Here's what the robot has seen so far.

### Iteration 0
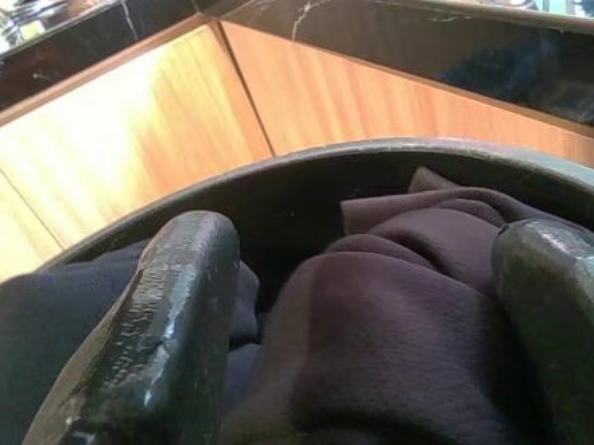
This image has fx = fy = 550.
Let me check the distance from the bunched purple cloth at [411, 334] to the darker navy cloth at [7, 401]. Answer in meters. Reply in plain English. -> The distance is about 0.127m.

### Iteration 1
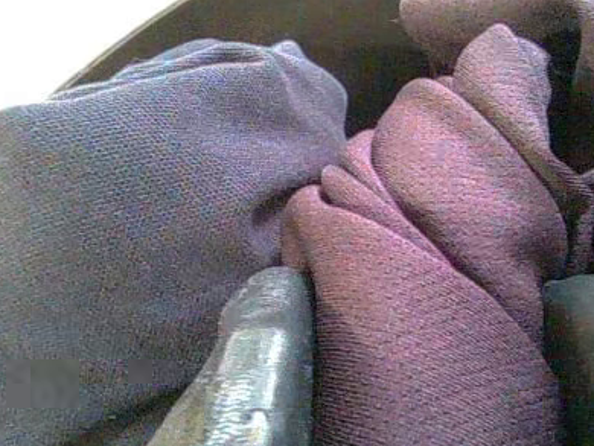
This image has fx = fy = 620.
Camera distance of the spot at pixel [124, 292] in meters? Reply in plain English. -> The spot at pixel [124, 292] sits about 0.108m away.
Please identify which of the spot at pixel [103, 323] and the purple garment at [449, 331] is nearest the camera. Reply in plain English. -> The closer one is the purple garment at [449, 331].

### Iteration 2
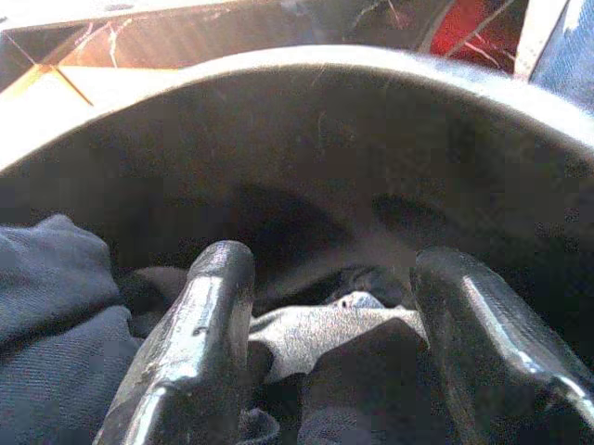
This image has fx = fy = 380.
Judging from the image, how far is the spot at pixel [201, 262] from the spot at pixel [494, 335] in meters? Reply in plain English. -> 0.056m or so.
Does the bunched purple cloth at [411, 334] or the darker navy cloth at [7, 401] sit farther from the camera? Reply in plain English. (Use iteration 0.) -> Farther: the darker navy cloth
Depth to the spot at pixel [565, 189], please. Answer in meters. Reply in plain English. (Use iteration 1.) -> That's 0.095m.
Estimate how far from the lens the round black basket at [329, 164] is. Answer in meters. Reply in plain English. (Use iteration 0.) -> The camera is 0.220m from the round black basket at [329, 164].
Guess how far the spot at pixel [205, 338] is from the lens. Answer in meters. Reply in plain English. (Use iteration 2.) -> Roughly 0.064m from the viewpoint.
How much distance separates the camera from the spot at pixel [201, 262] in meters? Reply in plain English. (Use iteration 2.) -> Looks like 0.079m.
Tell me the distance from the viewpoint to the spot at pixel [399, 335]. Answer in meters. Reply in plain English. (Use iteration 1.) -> I'd say 0.078m.
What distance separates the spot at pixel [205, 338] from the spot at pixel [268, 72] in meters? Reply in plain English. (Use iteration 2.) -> They're about 0.101m apart.
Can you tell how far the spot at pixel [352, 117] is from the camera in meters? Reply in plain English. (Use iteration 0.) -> Depth: 0.829m.
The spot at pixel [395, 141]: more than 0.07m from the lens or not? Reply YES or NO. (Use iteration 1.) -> YES
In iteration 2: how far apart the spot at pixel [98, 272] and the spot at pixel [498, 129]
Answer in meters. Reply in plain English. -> Roughly 0.146m.
